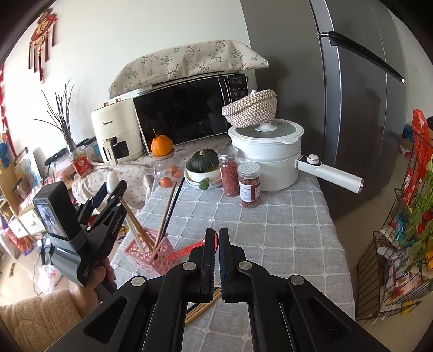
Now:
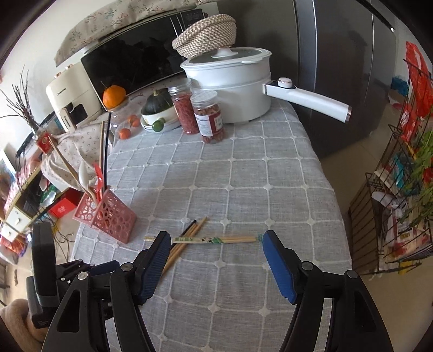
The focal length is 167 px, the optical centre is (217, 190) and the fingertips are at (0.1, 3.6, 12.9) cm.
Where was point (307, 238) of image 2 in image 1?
[321, 287]
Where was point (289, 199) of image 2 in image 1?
[309, 258]
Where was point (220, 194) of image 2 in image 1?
[256, 252]
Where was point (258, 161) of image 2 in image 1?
[287, 226]
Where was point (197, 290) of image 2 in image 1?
[233, 323]
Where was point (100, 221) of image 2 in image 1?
[148, 259]
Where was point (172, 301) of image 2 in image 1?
[210, 332]
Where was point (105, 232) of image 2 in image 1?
[150, 267]
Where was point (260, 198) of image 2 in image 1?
[287, 256]
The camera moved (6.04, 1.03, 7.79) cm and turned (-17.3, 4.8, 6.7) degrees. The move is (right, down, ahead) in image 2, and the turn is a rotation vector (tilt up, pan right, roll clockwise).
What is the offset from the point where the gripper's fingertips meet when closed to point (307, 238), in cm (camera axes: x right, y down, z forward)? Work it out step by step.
In image 1: (321, 287)
Lens distortion: too large to triangulate
Depth ~ 22.4 cm
Right of the camera ~ 14.0 cm
Down from the camera ~ 7.5 cm
From the fingertips = (right, down, depth) - fingertips = (14.0, 7.5, 22.4) - (0.1, 3.6, 12.9) = (13.9, 3.9, 9.5) cm
Would closing now pinch that exact spot? no
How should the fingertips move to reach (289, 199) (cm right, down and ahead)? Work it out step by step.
In image 1: (309, 258)
Lens distortion: too large to triangulate
Depth ~ 27.0 cm
Right of the camera ~ 12.3 cm
Down from the camera ~ 1.6 cm
From the fingertips = (right, down, depth) - fingertips = (12.3, 1.6, 27.0) - (0.1, 3.6, 12.9) = (12.2, -2.0, 14.1) cm
Would closing now pinch that exact spot? no
